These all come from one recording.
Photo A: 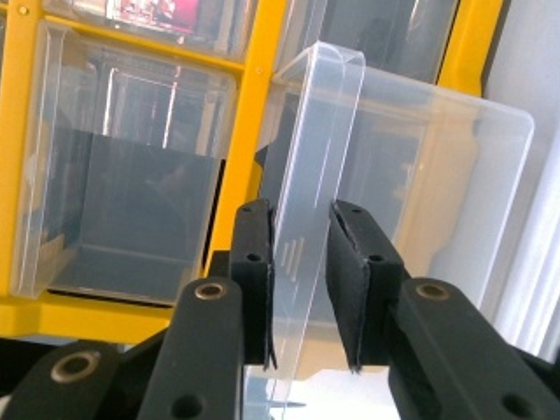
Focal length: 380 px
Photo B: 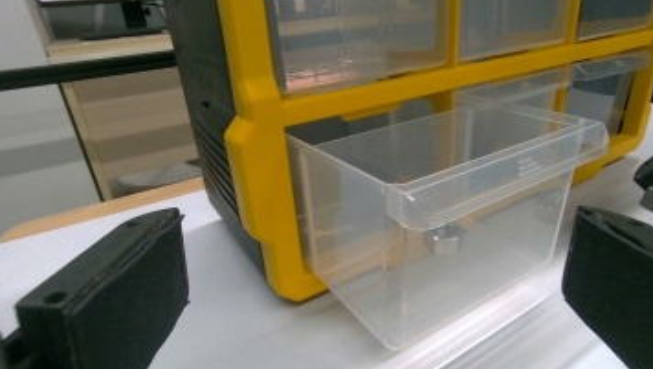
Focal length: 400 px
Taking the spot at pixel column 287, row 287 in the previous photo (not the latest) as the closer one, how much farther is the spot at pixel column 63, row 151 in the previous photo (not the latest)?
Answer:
5.9 centimeters.
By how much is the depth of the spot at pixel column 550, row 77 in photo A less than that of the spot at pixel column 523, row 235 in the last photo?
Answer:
3.3 centimeters.
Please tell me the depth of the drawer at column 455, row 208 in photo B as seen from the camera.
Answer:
13.8 centimeters.
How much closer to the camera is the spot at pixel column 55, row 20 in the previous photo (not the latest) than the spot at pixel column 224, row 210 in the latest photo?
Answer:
14.1 centimeters.
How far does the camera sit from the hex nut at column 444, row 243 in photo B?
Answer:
16.2 centimeters.
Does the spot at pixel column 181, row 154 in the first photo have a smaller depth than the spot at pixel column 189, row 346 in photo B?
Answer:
Yes.
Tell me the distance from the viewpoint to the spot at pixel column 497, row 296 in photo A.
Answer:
16.7 centimeters.
